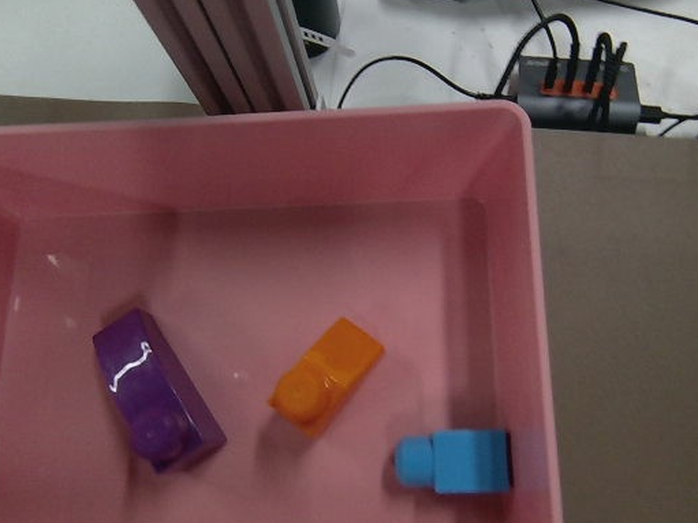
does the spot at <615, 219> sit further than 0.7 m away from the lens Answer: No.
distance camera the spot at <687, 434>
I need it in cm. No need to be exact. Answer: 34 cm.
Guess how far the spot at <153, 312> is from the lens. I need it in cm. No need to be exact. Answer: 40 cm.
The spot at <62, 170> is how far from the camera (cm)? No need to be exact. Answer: 36 cm.
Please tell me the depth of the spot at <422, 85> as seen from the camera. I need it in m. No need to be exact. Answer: 0.54 m.
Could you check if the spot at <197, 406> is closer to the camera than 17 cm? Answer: No.
